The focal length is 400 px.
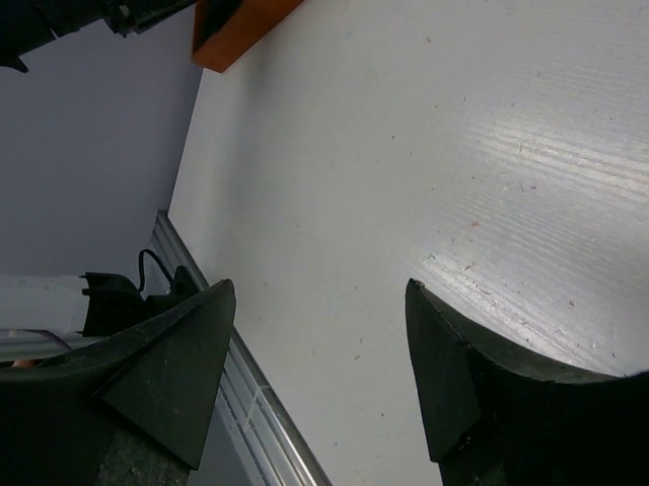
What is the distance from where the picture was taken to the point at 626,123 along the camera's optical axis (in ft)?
0.636

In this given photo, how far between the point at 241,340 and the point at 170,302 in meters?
0.143

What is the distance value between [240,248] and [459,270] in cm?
31.9

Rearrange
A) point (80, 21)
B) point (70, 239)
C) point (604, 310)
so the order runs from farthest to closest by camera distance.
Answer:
point (70, 239)
point (80, 21)
point (604, 310)

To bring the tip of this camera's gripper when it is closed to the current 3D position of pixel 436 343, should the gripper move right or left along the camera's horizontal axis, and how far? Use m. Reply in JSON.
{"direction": "right", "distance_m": 0.032}

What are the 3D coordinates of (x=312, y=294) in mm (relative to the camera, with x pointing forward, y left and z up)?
(380, 19, -51)

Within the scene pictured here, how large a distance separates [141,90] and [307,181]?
0.458m

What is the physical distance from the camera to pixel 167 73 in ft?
2.267

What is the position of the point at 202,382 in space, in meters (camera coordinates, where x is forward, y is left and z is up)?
(0.112, 0.037, -0.040)

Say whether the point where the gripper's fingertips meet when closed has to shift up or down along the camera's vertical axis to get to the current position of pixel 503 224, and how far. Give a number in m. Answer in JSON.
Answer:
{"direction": "up", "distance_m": 0.028}

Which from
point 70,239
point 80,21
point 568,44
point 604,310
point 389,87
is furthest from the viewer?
point 70,239

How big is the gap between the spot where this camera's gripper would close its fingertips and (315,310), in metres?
0.229

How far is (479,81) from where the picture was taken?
26.1cm

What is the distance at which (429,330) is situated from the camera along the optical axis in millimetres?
109

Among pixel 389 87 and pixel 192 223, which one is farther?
pixel 192 223

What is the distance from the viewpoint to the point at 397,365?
292 millimetres

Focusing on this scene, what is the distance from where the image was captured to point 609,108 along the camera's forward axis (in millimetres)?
200

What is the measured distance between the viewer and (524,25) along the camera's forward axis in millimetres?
239

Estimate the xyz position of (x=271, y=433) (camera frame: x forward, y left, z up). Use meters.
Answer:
(0.409, 0.063, -0.200)

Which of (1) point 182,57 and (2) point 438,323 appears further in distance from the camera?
(1) point 182,57

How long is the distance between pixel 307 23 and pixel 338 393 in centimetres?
38.0

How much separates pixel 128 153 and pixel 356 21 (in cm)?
52.5

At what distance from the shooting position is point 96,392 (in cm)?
6.3

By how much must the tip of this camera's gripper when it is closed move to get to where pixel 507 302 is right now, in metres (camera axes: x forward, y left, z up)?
(0.083, -0.108, -0.018)

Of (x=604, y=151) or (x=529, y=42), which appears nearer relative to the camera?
(x=604, y=151)

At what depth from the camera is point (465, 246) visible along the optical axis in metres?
0.257

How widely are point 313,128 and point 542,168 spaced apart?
0.783 ft
